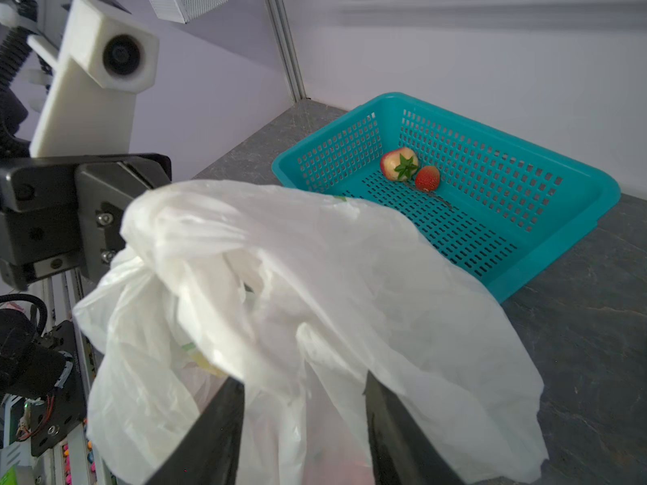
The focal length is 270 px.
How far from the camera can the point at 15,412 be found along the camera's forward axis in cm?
39.4

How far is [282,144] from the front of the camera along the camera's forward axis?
2.224 ft

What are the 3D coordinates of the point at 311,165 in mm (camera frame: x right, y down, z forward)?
(-22, -128, 479)

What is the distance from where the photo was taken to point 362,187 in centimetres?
51.2

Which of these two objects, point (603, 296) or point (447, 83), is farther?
point (447, 83)

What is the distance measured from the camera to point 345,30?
23.15 inches

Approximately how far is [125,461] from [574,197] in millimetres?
434

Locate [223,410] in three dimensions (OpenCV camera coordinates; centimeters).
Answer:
(-2.6, 4.0, 6.9)

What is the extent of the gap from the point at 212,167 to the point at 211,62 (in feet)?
0.756

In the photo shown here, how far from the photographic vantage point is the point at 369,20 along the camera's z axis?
535 millimetres

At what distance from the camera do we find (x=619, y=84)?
36.1 centimetres

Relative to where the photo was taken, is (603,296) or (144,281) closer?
(144,281)

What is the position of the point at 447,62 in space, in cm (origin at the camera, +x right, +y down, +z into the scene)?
(21.4, -29.6, 48.5)

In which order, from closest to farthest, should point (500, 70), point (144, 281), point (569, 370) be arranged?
point (144, 281) < point (569, 370) < point (500, 70)

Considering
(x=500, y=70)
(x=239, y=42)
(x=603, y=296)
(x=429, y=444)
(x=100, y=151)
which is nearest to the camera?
(x=429, y=444)

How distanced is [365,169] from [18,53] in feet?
1.549

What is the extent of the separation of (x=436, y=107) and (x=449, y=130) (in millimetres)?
44

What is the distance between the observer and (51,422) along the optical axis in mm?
363

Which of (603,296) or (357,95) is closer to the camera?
(603,296)

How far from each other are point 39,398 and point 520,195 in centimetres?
72.0

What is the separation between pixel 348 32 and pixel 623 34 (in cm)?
43.7

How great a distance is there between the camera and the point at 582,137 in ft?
1.375

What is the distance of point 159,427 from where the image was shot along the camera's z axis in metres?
0.110
